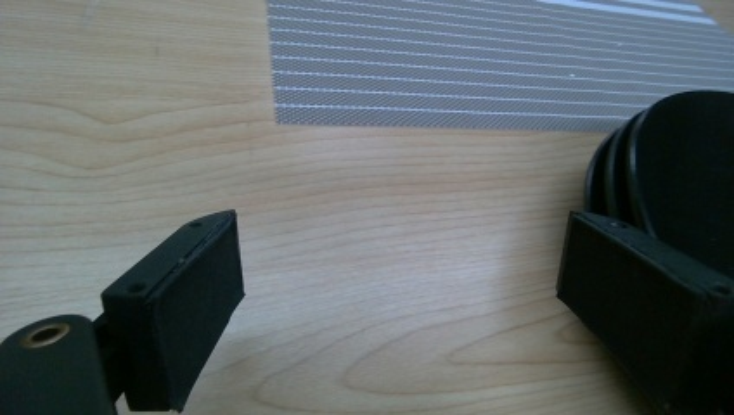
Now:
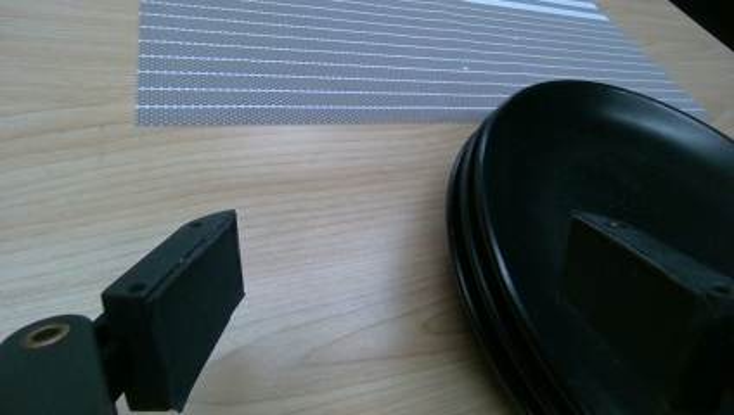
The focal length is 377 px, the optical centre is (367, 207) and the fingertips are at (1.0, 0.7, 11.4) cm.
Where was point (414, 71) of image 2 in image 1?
[523, 77]
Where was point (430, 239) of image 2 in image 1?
[556, 247]
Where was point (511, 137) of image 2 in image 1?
[652, 147]
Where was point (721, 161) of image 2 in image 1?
out of view
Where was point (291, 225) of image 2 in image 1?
[424, 226]
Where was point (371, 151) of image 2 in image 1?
[490, 156]
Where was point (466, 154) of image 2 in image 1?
[607, 160]
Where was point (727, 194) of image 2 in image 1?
out of view
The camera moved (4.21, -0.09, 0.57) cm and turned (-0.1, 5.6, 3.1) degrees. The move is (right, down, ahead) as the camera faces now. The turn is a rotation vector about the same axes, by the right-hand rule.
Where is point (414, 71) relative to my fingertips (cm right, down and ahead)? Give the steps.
Match in image 1: (523, 77)
Lens distortion: small
With the camera's turn undone = (523, 77) rotated by (0.1, -5.6, -3.1) degrees = (475, 74)
Shift in x = 475 − 414 = 61 px
Pixels from centre = 475 − 367 = 108 px
Depth = (focal length × move right − pixels from centre × move ahead) / shift = (377 × 4.21 − 108 × 0.57) / 61 = (1587.17 − 61.56) / 61 = 1525.61 / 61 = 25.0 cm
Right of the camera = (x − centre x) × depth / focal length = (414 − 367) × 25.0 / 377 = 3.1 cm
Down from the camera = (y − centre y) × depth / focal length = (71 − 207) × 25.0 / 377 = -9.0 cm
From the fingertips = (right, down, depth) − fingertips = (3.1, -9.0, 25.0) − (1.0, 0.7, 11.4) = (2.1, -9.7, 13.6) cm
Between the fingers? no
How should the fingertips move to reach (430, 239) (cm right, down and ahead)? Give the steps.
Match in image 1: (556, 247)
Lens distortion: small
With the camera's turn undone = (556, 247) rotated by (0.1, -5.6, -3.1) degrees = (514, 236)
Shift in x = 514 − 430 = 84 px
Pixels from centre = 514 − 367 = 147 px
Depth = (focal length × move right − pixels from centre × move ahead) / shift = (377 × 4.21 − 147 × 0.57) / 84 = (1587.17 − 83.79) / 84 = 1503.38 / 84 = 17.9 cm
Right of the camera = (x − centre x) × depth / focal length = (430 − 367) × 17.9 / 377 = 3.0 cm
Down from the camera = (y − centre y) × depth / focal length = (239 − 207) × 17.9 / 377 = 1.5 cm
From the fingertips = (right, down, depth) − fingertips = (3.0, 1.5, 17.9) − (1.0, 0.7, 11.4) = (2.0, 0.8, 6.5) cm
Between the fingers? no
